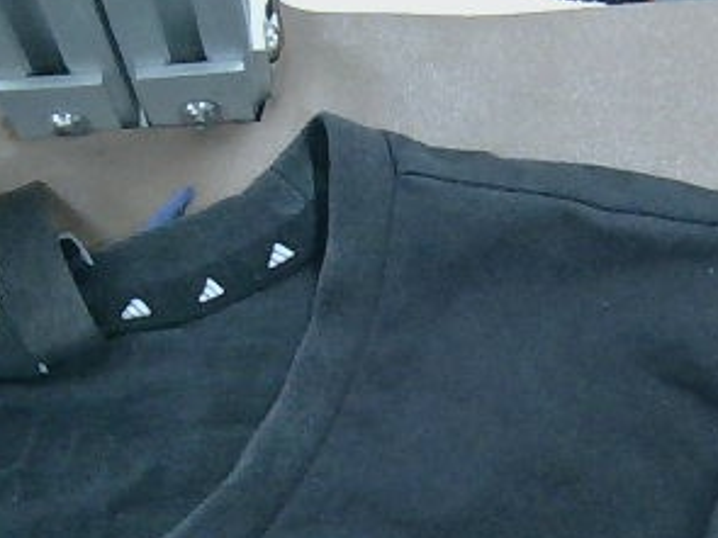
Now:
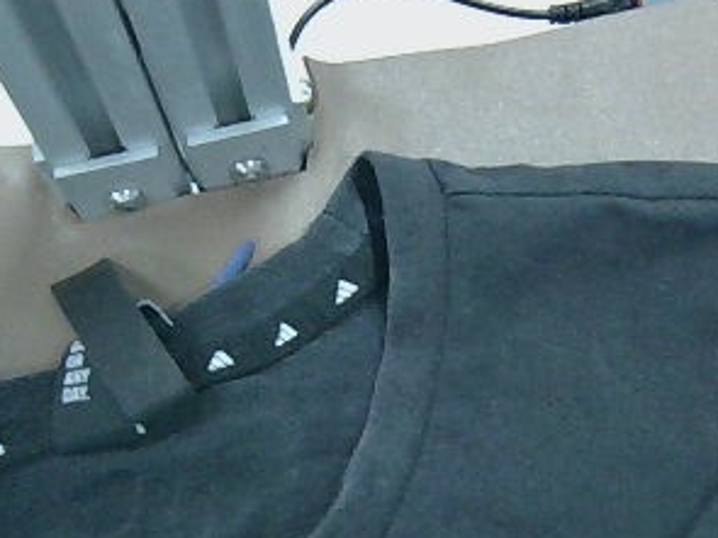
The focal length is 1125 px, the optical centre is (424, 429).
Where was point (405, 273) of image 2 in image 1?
[341, 248]
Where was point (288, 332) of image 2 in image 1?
[214, 289]
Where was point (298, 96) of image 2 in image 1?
[260, 42]
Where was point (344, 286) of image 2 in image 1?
[279, 250]
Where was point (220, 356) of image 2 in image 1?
[137, 304]
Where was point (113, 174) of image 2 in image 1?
[53, 95]
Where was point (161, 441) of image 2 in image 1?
[64, 383]
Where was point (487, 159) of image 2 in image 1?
[452, 138]
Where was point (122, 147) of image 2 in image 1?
[66, 69]
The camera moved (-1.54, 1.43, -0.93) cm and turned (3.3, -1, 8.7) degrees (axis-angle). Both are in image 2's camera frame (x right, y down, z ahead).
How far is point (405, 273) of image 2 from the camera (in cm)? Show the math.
Match in image 1: (341, 248)
Lens distortion: small
Without the rotation = (341, 248) rotated by (-3.3, 1, -8.7) degrees = (340, 327)
Disparity in x = 340 − 405 = -65 px
Pixels from centre = 340 − 424 = -84 px
Depth = (focal length × move right − pixels from centre × move ahead) / disparity = (1125 × (-1.54) − (-84) × (-0.93)) / (-65) = (-1732.5 − 78.12) / (-65) = -1810.62 / (-65) = 27.9 cm
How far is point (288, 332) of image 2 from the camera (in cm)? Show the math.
Match in image 1: (214, 289)
Lens distortion: small
Without the rotation = (214, 289) rotated by (-3.3, 1, -8.7) degrees = (221, 386)
Disparity in x = 221 − 288 = -67 px
Pixels from centre = 221 − 424 = -203 px
Depth = (focal length × move right − pixels from centre × move ahead) / disparity = (1125 × (-1.54) − (-203) × (-0.93)) / (-67) = (-1732.5 − 188.79) / (-67) = -1921.29 / (-67) = 28.7 cm
